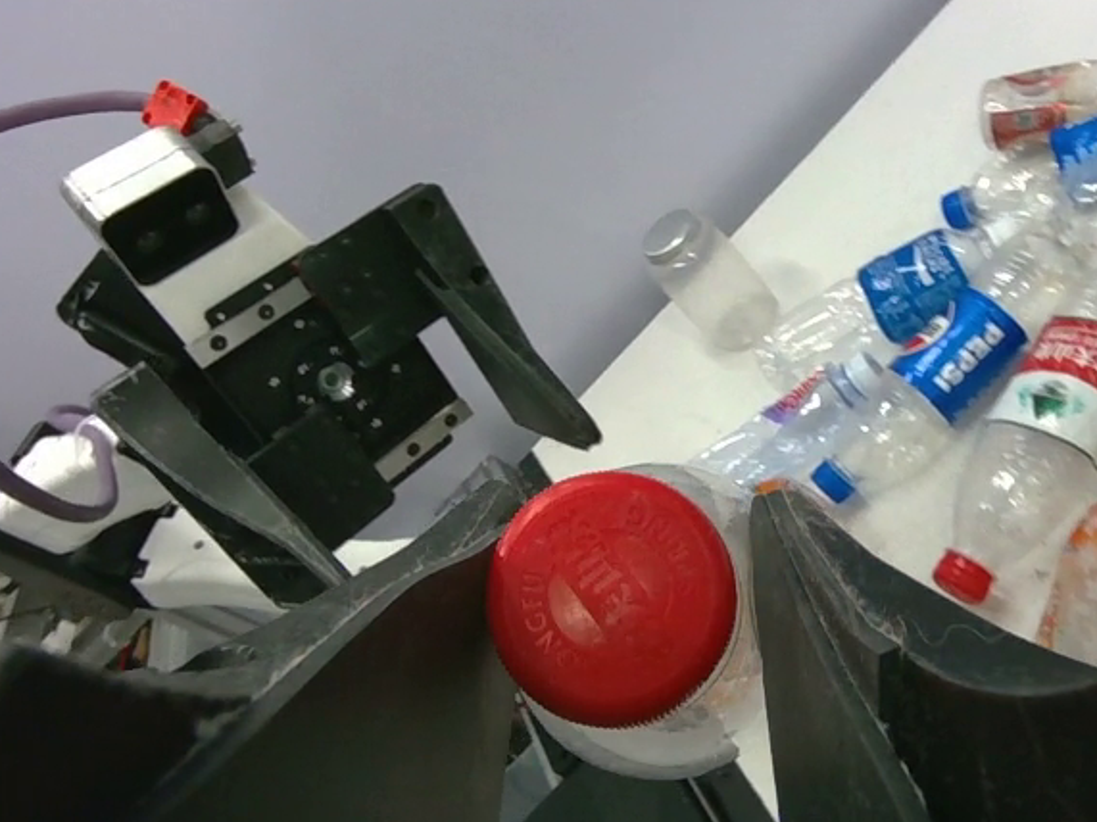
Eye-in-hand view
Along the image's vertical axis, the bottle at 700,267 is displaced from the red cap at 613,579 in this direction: up.
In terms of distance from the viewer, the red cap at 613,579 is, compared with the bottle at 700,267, closer.
